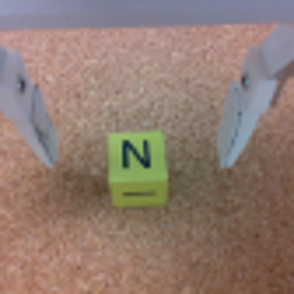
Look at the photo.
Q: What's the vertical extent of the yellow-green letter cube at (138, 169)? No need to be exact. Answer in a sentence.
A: Its top is 37 mm up.
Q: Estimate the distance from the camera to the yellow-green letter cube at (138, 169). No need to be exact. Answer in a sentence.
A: It's about 212 mm away.
